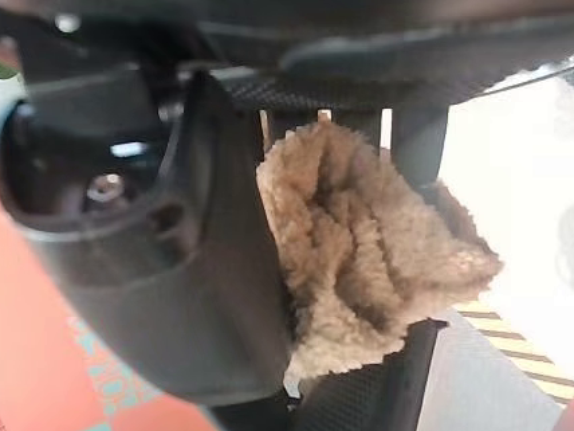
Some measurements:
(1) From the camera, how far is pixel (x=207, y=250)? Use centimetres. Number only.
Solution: 6.9
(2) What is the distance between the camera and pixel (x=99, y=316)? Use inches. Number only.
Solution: 2.7
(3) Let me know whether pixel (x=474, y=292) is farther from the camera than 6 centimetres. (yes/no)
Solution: yes
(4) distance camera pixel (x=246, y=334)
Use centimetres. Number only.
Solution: 8.8
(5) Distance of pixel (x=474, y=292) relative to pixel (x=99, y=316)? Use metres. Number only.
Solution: 0.085
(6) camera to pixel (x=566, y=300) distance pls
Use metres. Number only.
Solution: 0.728
